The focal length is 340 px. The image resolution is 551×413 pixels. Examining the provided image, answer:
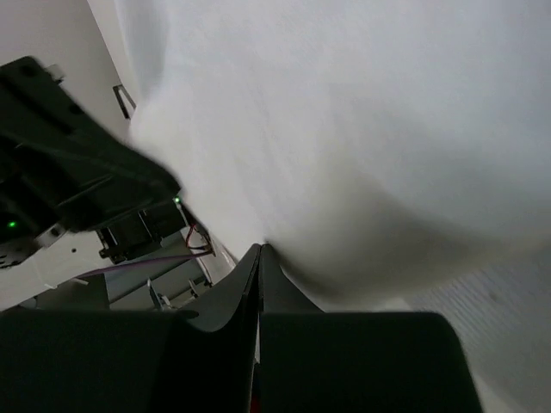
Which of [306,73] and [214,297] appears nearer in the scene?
[214,297]

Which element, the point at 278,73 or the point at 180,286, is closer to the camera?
the point at 278,73

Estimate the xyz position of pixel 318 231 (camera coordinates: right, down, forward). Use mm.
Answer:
(18, 8, 143)

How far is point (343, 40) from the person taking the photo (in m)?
0.09

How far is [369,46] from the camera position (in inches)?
3.37

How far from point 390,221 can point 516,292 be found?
37 mm

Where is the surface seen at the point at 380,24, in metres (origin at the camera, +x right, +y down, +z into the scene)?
(0.025, -0.045, 0.080)

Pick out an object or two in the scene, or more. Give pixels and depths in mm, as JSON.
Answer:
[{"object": "clothing", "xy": [362, 129], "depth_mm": 100}]

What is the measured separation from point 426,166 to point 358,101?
27 mm

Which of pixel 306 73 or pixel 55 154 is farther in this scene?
pixel 55 154

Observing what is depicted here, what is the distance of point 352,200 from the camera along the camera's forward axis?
0.12m

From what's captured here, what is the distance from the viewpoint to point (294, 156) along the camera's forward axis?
0.450 feet

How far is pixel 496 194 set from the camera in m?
0.07

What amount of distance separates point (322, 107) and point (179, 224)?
488mm

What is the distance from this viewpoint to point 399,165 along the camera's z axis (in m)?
0.09

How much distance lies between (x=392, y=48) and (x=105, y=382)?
86 millimetres

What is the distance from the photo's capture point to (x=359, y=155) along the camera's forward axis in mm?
105

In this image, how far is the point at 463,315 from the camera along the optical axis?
108 millimetres
